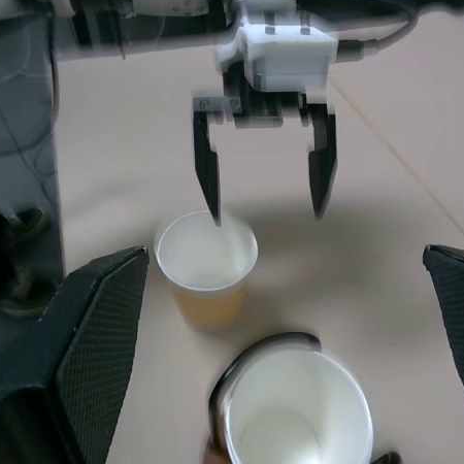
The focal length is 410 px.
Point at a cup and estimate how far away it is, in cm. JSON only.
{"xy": [205, 260], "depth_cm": 35.0}
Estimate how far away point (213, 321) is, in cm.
33.0
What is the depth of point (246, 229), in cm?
31.0
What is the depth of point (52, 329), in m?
0.063
